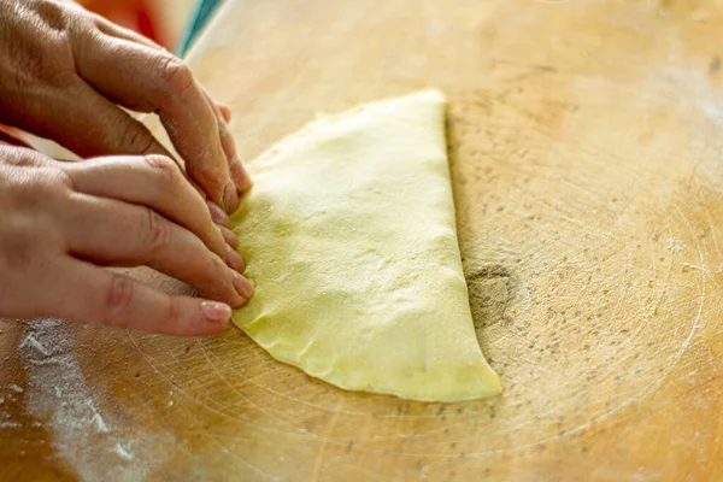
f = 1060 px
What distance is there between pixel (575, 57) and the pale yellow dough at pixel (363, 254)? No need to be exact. around 18 cm
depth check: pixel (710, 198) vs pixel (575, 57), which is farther pixel (575, 57)
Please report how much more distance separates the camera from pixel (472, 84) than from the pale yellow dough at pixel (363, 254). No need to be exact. around 9 cm
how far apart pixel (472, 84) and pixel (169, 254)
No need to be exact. around 20 cm
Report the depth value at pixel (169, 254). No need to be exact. around 38 cm
